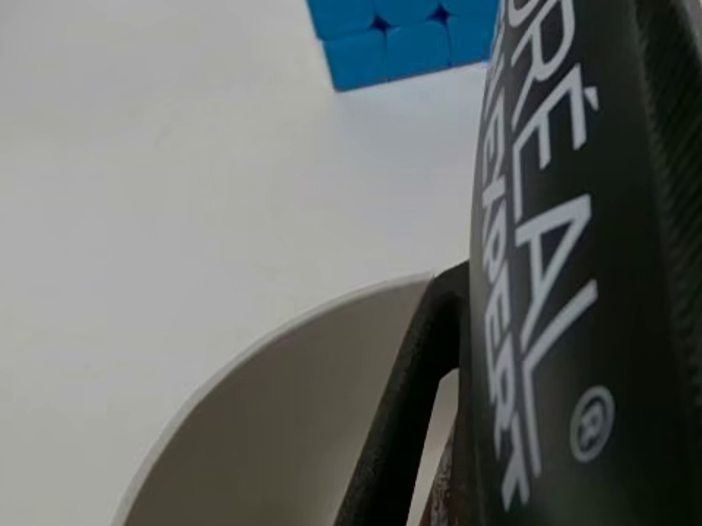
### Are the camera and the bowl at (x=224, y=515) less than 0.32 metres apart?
yes

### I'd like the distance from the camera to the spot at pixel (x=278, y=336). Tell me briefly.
About 0.168 metres from the camera.

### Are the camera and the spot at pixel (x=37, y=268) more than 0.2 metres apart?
yes

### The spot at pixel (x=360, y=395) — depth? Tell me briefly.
About 0.183 metres from the camera.

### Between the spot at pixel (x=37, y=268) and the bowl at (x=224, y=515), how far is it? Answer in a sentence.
I'd say 0.129 metres.

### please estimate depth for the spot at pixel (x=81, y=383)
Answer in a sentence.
It's about 0.248 metres away.

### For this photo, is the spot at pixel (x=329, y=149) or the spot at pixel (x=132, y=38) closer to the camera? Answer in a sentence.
The spot at pixel (x=329, y=149) is closer to the camera.

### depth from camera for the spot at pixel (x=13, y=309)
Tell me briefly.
0.265 metres or so.

